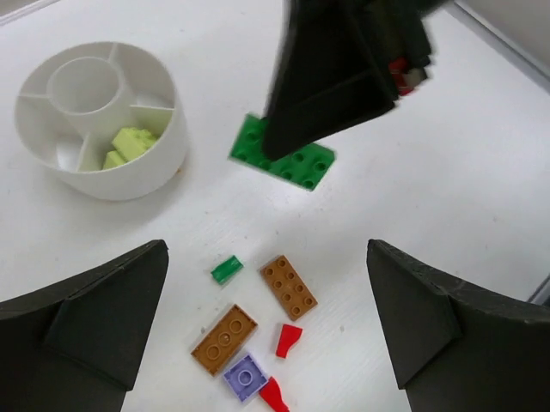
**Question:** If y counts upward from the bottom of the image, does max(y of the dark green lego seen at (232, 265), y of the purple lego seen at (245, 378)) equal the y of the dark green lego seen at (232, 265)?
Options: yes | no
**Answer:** yes

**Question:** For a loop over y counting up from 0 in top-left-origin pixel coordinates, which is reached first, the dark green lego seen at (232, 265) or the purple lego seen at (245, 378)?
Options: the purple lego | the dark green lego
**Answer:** the dark green lego

